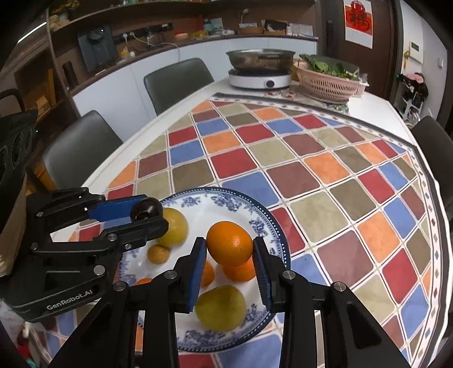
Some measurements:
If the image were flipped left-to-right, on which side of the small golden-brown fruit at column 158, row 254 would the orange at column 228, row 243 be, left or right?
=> Left
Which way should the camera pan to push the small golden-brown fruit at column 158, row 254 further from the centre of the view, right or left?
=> Right
